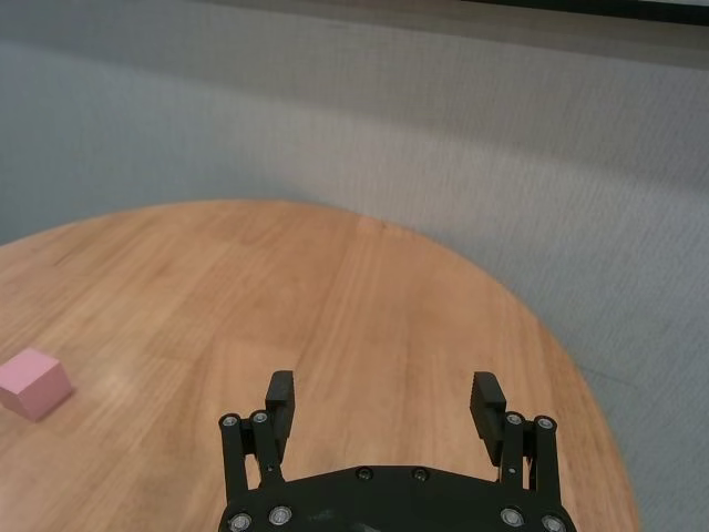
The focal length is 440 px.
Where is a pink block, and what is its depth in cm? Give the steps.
Pixel: (36, 382)
Opposite edges: (13, 358), (49, 410)
Size in the image = √((49 - 13)² + (410 - 358)²) = 63 px
Actual size ≈ 4.2 cm
Depth = focal length × actual size / size in the image = 440 × 4.2 / 63 = 29.3 cm
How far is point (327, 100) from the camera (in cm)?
49.0
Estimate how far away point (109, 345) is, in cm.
34.6
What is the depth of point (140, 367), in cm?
33.0
